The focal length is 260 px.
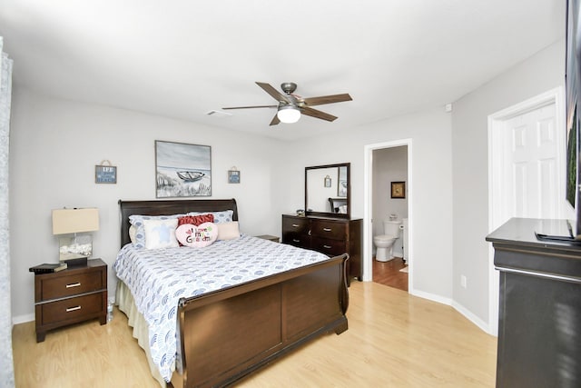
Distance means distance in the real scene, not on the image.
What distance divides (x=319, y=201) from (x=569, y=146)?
3.84m

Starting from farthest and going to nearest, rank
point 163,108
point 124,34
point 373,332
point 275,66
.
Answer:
point 163,108 > point 373,332 > point 275,66 > point 124,34

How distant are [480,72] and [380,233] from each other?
395cm

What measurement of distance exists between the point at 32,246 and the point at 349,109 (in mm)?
4012

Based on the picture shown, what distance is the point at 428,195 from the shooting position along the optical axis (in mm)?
3521

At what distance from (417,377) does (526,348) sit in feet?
5.43

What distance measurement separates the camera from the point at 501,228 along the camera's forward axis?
1130 millimetres

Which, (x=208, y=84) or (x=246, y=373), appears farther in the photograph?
(x=208, y=84)

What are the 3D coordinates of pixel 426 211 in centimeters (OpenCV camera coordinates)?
(182, 23, 354)

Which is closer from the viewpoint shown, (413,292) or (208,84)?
(208,84)

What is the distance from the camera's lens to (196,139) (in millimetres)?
4125

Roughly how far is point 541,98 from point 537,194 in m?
0.76

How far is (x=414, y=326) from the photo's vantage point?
279 centimetres

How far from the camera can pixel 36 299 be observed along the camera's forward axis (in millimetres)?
2523

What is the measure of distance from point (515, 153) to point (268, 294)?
2572mm

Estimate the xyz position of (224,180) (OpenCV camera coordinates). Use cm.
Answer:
(-111, -23, 446)

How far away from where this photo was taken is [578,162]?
712mm

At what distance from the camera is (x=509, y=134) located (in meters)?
2.50

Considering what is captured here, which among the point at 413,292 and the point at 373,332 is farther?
the point at 413,292

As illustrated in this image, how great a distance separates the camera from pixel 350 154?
4395 mm

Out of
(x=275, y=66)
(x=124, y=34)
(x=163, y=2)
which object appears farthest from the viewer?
(x=275, y=66)

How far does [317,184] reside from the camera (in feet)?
16.0

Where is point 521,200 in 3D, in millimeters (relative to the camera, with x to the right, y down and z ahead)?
(2067, 57, 2369)
